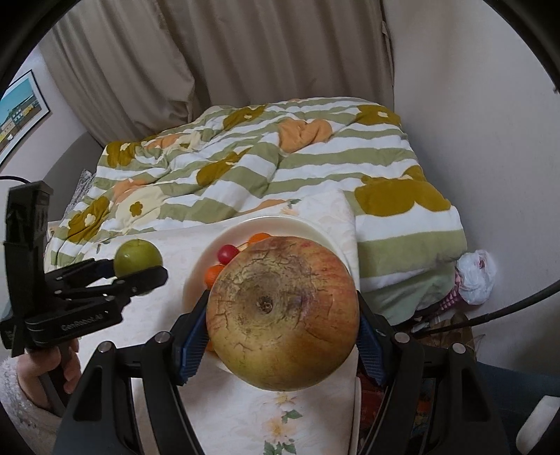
Pick the farther one: the spot at (124, 161) or the big russet apple at (282, 317).
The spot at (124, 161).
What's the length of the vector from the spot at (377, 353) to the big russet apple at (282, 317)? Measure in cm. A rough figure will do.
4 centimetres.
Which of the two, the spot at (350, 64) or the spot at (275, 307), is further from the camera?
The spot at (350, 64).
The spot at (438, 120) from the spot at (350, 64), distance? Measure in cm. A rough figure will do.
67 centimetres.
Which has the larger distance to the camera, the spot at (458, 265) or the spot at (291, 410)?
The spot at (458, 265).
how far away is the spot at (438, 120) from the camera in this shot
Measure in cm. A rough figure will do.
55 centimetres.
